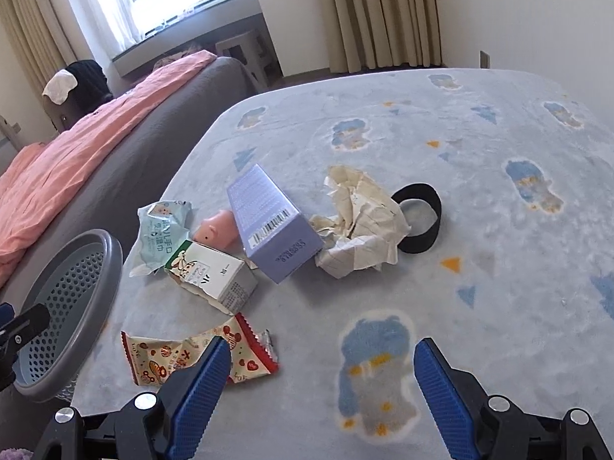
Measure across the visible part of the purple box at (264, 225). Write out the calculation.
Physical size ≈ 4.2 cm
Edge pixels: (243, 243), (292, 203)
Apparent size = √((292 − 243)² + (243 − 203)²) = 63 px
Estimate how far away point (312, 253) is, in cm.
20.1
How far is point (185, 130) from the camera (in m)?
0.729
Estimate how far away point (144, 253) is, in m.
0.278
